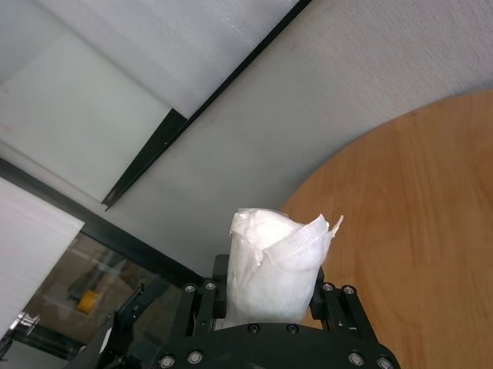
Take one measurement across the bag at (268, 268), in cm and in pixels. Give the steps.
True size: about 4.0 cm
Edge pixels: (228, 266), (317, 272)
Size in the image = sqrt((317 - 228)^2 + (272 - 266)^2) = 89 px
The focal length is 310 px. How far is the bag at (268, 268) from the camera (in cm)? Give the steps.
Distance from the camera = focal length * true size / size in the image = 310 * 4.0 / 89 = 13.9 cm
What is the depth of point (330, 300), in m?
0.14
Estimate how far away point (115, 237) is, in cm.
222.8
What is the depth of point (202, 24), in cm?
48.5
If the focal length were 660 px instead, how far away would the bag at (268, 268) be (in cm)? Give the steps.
Distance from the camera = focal length * true size / size in the image = 660 * 4.0 / 89 = 29.7 cm
